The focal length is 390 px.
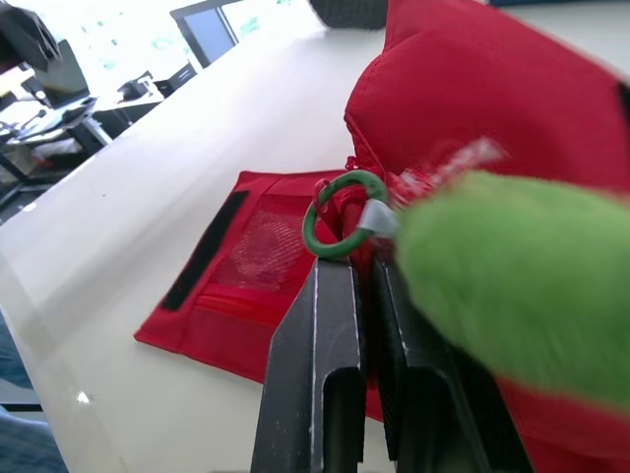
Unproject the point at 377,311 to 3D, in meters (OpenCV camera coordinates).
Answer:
(0.011, 0.014, 0.069)

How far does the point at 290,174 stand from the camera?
0.36 meters

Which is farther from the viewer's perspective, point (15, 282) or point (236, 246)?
point (15, 282)

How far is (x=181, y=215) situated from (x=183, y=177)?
7.7cm

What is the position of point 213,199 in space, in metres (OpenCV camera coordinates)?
(-0.108, -0.039, 0.399)

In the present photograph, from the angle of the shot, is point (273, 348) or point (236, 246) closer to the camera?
point (273, 348)

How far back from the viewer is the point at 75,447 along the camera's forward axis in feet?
0.86

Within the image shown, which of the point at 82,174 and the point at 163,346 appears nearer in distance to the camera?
the point at 163,346

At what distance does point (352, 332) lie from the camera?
6.2cm

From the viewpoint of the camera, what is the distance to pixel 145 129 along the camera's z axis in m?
0.67

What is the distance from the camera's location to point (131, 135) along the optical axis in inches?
26.76

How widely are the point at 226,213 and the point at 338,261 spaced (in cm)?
29.0

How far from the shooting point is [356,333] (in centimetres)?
6.2

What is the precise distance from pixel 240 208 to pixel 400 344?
0.996ft

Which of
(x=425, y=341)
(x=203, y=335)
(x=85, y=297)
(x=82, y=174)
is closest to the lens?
(x=425, y=341)

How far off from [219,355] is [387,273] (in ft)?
0.71

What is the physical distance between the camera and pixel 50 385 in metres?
0.32

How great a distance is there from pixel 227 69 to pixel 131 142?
221mm

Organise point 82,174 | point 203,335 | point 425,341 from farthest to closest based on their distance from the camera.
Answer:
point 82,174 → point 203,335 → point 425,341

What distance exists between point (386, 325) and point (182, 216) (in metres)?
0.38

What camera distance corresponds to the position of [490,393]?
0.189 feet

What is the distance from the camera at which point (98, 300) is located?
36.8 cm

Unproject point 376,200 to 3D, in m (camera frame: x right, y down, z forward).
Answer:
(0.013, -0.008, 0.080)
